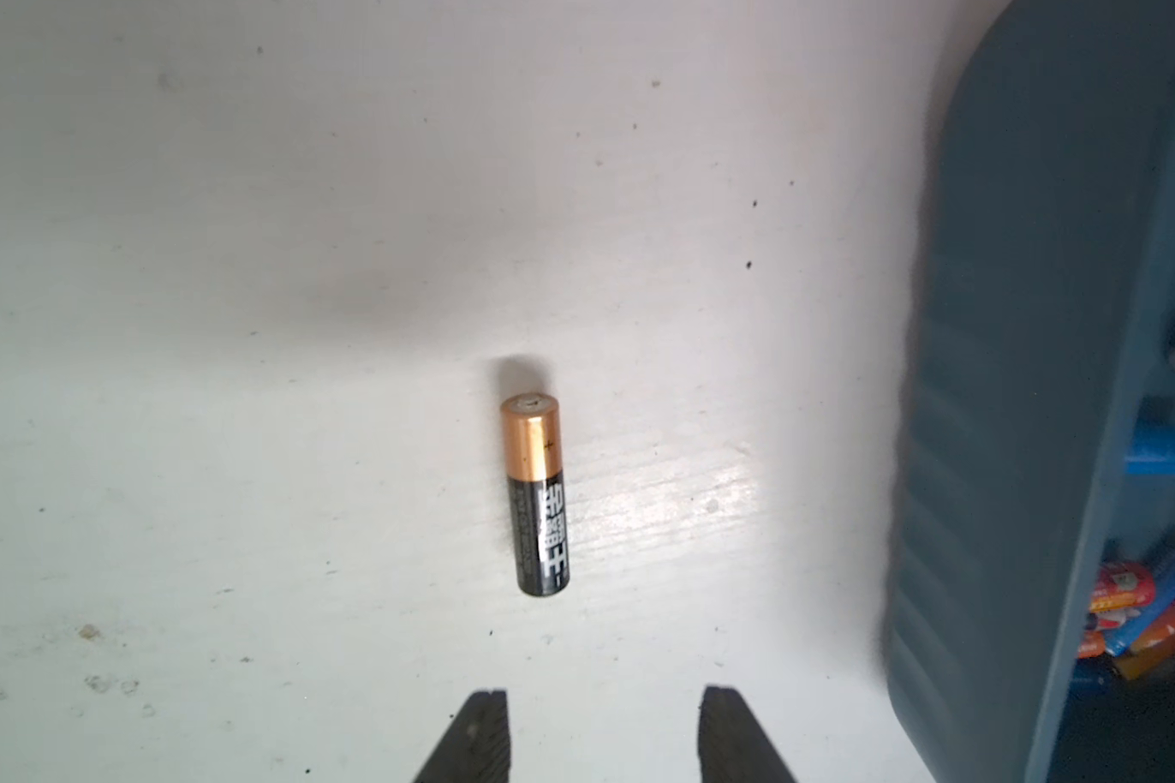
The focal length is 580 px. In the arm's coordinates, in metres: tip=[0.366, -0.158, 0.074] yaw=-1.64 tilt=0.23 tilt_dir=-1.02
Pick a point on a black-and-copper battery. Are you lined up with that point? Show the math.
Black-and-copper battery: pixel (537, 499)
Spot straight below the gripper: (573, 535)
Error right in the image ~ -0.009 m
Error up in the image ~ 0.012 m
Image right, in the arm's axes = (cos(yaw), sin(yaw)) = (cos(-1.64), sin(-1.64)) = (-0.069, -0.998)
Image up, in the arm's axes = (-sin(yaw), cos(yaw)) = (0.998, -0.069)
Move = error right * image right + error up * image up = -0.009 * (-0.069, -0.998) + 0.012 * (0.998, -0.069) = (0.013, 0.008) m
New position = tip + move = (0.366, -0.158) + (0.013, 0.008) = (0.379, -0.150) m
Distance to move = sqrt(0.013**2 + 0.008**2) = 0.015 m
Lined up (within 0.02 m)? 0.015 < 0.02, so yes
